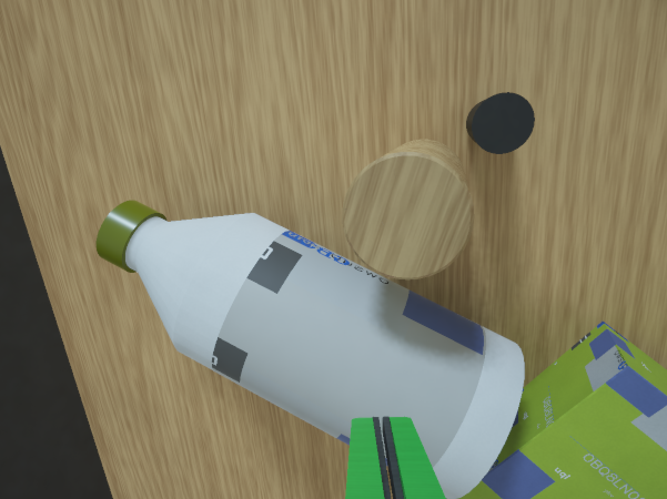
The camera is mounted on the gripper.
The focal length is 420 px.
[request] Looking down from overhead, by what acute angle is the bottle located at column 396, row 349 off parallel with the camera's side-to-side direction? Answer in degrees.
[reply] 23 deg
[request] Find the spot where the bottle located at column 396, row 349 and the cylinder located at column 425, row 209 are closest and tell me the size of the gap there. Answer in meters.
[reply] 0.02 meters
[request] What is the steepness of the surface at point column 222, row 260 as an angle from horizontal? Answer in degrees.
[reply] 45 deg
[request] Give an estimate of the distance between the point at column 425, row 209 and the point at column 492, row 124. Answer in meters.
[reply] 0.03 meters
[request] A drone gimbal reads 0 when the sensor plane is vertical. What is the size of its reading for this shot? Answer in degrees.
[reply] 68 deg
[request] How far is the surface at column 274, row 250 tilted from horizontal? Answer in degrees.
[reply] 69 deg
